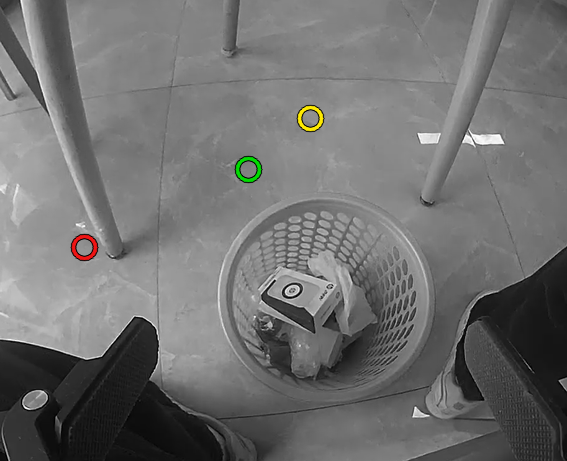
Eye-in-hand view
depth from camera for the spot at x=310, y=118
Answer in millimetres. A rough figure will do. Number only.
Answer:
884
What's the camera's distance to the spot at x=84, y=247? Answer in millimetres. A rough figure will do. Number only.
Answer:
714
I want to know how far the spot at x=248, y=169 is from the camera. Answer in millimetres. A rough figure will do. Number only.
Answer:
813
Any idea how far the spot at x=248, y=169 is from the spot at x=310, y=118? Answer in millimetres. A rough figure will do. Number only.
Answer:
207
